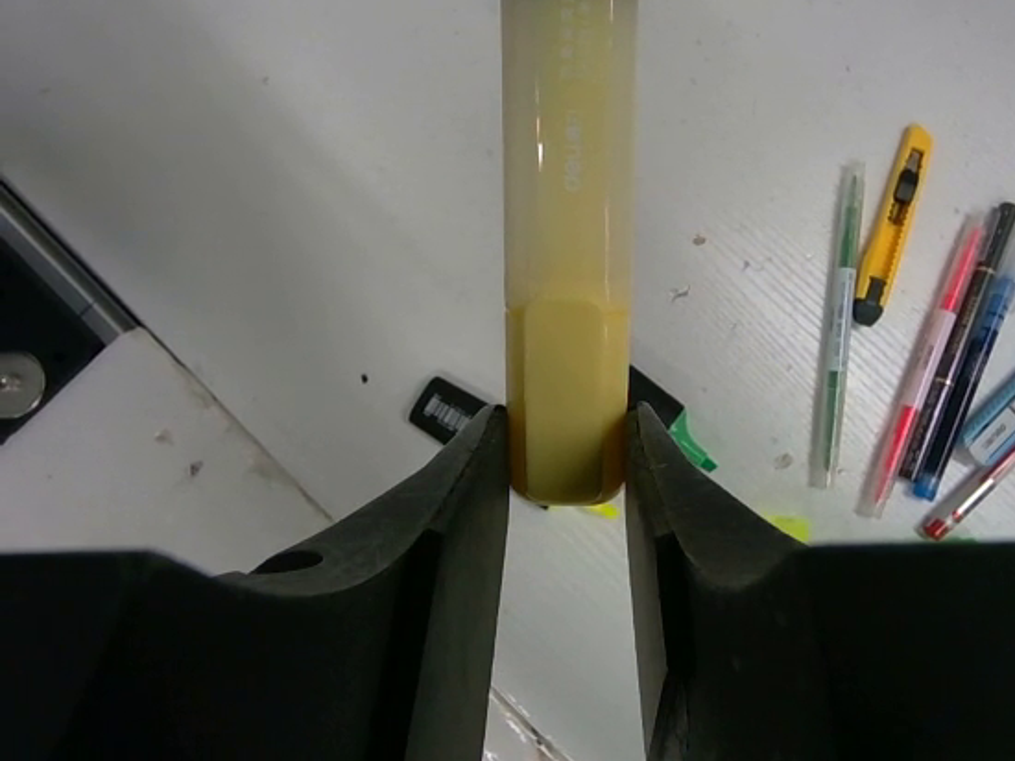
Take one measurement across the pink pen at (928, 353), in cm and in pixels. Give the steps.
True size ≈ 15.0 cm
Edge pixels: (866, 516), (979, 219)
Apparent size = √((979 - 866)² + (516 - 219)²) = 318 px
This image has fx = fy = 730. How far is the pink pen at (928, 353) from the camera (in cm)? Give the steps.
Distance from the camera = focal length · true size / apparent size = 730 · 15.0 / 318 = 34.4 cm
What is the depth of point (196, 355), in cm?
32.7
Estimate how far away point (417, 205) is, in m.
0.339
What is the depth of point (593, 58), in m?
0.121
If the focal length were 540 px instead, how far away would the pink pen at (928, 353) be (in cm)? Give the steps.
Distance from the camera = focal length · true size / apparent size = 540 · 15.0 / 318 = 25.5 cm
